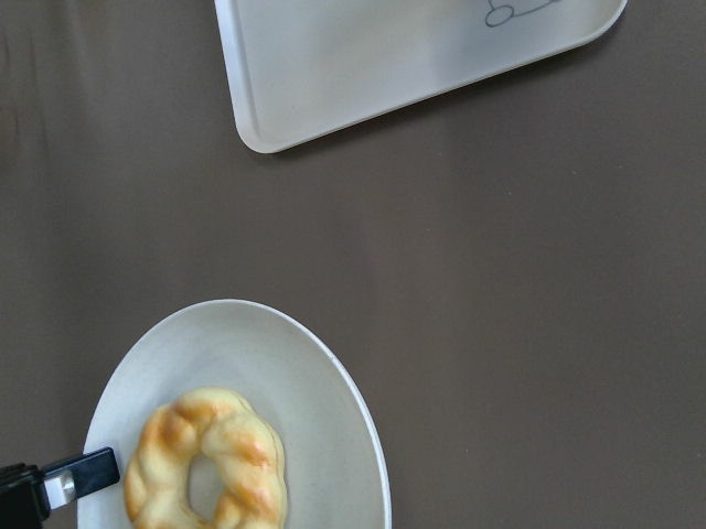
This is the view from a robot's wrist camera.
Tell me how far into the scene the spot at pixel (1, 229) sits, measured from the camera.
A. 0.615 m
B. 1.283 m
A
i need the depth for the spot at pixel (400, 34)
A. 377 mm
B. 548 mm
A
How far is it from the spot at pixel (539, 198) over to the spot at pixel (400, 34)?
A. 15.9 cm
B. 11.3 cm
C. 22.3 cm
A
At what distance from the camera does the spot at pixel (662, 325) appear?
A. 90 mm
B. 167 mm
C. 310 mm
C
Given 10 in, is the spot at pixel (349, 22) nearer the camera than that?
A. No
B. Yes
A
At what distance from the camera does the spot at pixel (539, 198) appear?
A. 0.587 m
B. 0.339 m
B
